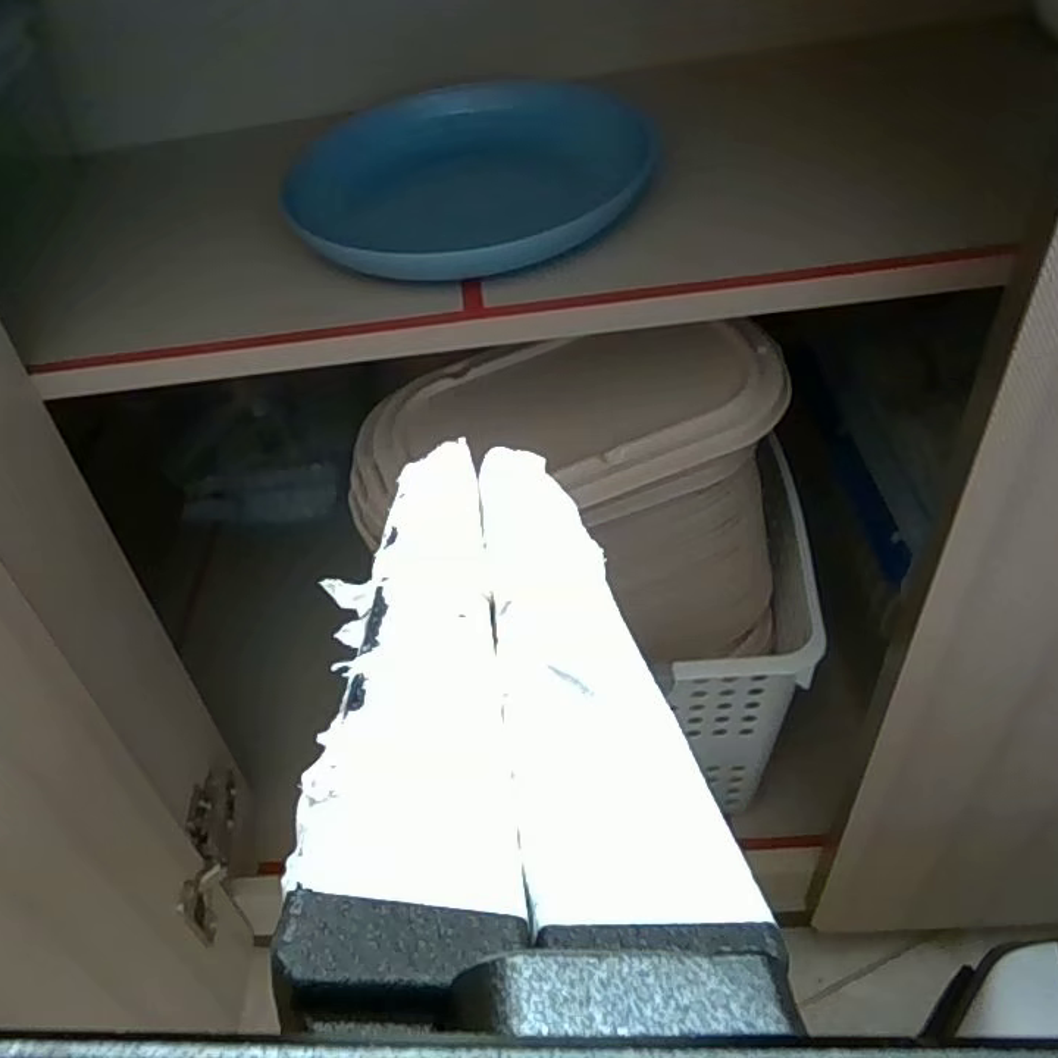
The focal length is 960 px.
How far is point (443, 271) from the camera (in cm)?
44.9
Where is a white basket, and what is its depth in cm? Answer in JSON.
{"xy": [731, 695], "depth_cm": 56.6}
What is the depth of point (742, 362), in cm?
51.6
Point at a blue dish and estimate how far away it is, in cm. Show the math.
Pixel: (470, 178)
Edge pixels: (282, 208), (656, 155)
Apparent span = √((656 − 282)² + (208 − 155)²) = 378 px
Real span ≈ 19.3 cm
Distance = focal length × real span / apparent span = 960 × 19.3 / 378 = 49.0 cm
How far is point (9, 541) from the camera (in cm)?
43.2
